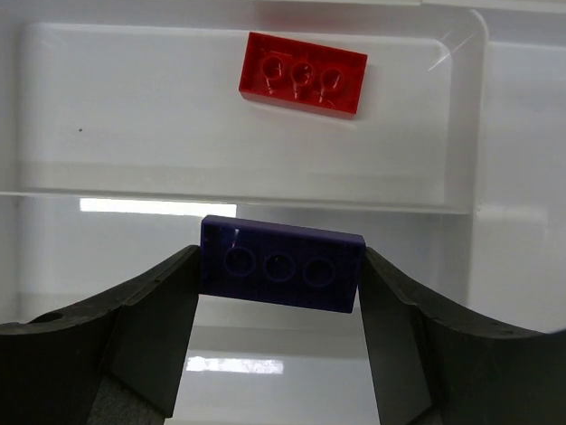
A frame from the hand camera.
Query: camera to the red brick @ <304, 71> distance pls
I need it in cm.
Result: 18.6 centimetres.
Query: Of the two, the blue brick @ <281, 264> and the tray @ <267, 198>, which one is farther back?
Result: The tray.
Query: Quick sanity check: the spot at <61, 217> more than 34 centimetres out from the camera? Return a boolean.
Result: False
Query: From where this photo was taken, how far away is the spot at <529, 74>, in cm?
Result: 20.4 centimetres.
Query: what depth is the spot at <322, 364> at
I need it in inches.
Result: 8.6 inches.
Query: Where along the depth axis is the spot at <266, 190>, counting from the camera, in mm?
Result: 211 millimetres.
